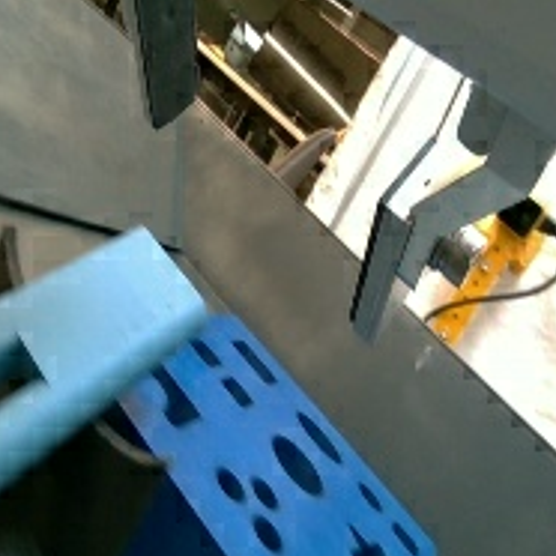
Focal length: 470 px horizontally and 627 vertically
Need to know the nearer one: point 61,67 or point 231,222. Point 61,67 is nearer the lens.
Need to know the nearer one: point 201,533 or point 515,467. Point 201,533 is nearer the lens.
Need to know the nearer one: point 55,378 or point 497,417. Point 55,378 is nearer the lens.
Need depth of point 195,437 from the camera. Point 195,437 sits about 251mm away.
